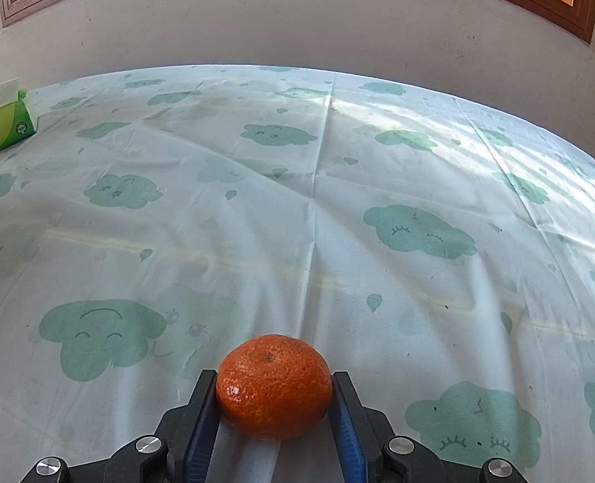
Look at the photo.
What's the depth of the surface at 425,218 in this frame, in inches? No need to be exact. about 8 in
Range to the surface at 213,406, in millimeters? about 95 mm
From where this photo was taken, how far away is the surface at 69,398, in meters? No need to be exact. about 0.11 m
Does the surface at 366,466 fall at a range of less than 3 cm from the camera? nope
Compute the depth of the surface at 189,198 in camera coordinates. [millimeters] about 210 mm
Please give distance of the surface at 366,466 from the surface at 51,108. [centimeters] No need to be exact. about 56 cm
